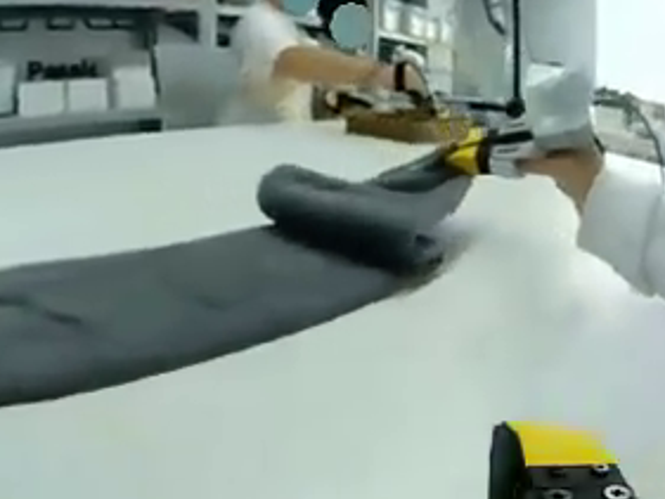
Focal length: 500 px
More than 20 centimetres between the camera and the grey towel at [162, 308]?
yes
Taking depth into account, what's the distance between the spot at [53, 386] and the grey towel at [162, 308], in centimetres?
10.3 centimetres
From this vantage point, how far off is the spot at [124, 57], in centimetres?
269.0 centimetres
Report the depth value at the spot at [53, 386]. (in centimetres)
22.3 centimetres
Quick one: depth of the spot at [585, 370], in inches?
11.9 inches
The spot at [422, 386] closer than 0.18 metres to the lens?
no
